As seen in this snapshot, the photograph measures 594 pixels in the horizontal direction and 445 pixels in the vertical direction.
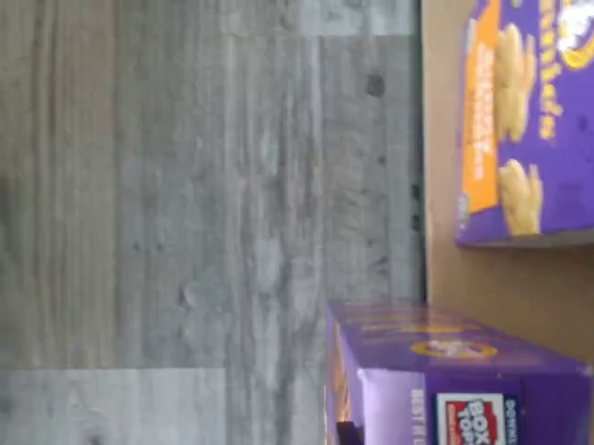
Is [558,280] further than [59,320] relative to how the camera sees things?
No

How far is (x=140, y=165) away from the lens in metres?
0.420

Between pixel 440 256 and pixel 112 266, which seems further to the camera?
pixel 112 266

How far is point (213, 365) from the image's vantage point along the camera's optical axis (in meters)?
0.411

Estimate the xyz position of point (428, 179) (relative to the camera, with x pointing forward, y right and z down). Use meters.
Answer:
(0.350, 0.077, -0.033)

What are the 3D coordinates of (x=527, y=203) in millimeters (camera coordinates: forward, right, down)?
(227, 90, -12)

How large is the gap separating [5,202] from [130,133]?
106 millimetres

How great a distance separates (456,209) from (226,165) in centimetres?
17.3

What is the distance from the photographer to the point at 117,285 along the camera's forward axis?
41.5 centimetres

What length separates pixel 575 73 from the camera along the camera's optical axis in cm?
18.6

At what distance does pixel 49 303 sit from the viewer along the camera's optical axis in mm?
415

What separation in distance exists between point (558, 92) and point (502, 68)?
2.56 inches

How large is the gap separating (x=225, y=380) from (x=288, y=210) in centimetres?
13.3

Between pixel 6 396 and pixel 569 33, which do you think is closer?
pixel 569 33

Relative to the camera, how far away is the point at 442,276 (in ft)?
1.138

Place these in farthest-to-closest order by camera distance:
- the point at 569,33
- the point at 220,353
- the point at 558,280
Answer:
the point at 220,353 → the point at 558,280 → the point at 569,33

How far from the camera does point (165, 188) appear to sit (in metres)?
0.419

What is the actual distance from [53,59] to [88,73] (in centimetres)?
2.9

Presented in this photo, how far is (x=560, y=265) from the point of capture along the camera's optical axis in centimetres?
34.2

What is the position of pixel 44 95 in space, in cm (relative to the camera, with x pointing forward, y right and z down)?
(42.4, -19.6, -10.3)

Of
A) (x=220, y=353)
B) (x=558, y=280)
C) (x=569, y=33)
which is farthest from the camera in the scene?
(x=220, y=353)

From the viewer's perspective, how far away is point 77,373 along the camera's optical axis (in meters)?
0.412

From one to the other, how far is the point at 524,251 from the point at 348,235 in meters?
0.125
